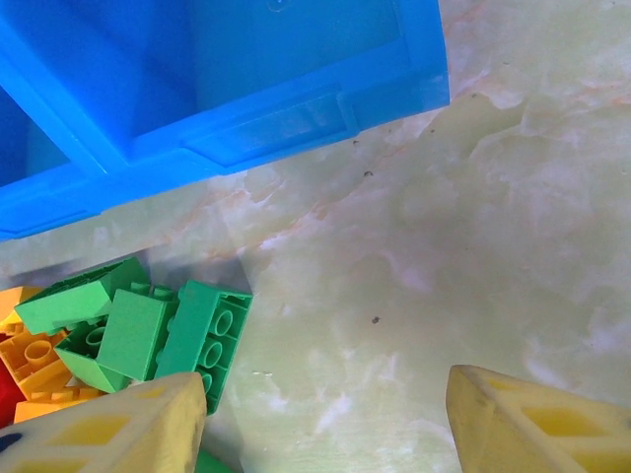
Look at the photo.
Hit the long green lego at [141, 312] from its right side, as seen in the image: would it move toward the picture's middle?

No

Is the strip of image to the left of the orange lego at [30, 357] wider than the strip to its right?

No

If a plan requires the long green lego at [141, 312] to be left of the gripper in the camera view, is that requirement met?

Yes

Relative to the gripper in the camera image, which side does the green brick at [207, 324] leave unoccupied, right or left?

Right

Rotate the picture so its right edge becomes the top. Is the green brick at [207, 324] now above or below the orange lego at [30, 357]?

Above

